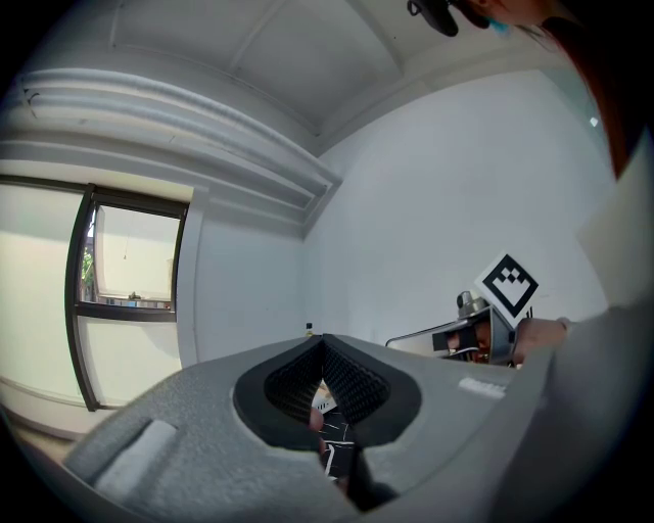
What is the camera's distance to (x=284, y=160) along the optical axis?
1.03 m

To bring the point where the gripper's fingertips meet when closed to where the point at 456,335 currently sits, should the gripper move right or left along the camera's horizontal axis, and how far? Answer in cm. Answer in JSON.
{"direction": "right", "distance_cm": 13.7}

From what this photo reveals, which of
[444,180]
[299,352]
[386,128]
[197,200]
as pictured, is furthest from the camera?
[386,128]

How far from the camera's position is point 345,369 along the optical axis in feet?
0.23

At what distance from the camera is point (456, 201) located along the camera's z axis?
0.66m

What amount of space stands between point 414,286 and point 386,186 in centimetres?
68.1

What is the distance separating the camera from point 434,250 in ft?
2.39

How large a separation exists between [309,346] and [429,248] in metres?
0.89

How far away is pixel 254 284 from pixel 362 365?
47.21 inches

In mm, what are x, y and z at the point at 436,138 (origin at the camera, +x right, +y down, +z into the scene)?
(720, -789, 716)

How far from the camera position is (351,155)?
1.22 meters

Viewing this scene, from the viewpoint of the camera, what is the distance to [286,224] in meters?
1.40

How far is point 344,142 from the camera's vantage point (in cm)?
128.6

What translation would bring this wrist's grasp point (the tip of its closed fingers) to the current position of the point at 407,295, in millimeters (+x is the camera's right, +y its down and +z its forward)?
(456, 152, 698)

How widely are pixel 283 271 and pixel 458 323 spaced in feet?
4.23

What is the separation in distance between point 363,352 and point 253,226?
129.0cm

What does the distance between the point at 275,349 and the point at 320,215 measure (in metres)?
1.40

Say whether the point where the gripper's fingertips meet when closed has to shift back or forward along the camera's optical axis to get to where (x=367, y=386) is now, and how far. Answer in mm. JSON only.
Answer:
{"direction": "back", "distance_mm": 53}

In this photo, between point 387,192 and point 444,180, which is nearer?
point 444,180

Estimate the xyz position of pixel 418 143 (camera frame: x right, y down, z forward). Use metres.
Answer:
(0.627, -0.788, 0.804)

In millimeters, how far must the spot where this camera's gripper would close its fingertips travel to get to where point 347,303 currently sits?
1018

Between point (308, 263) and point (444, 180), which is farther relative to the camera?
point (308, 263)

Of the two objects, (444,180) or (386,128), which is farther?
(386,128)

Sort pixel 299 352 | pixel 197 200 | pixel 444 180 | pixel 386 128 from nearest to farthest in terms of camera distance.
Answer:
pixel 299 352, pixel 444 180, pixel 197 200, pixel 386 128

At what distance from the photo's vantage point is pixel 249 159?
35.64 inches

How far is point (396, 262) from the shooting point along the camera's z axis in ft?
2.87

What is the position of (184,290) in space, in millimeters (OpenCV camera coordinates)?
(-862, 189, 740)
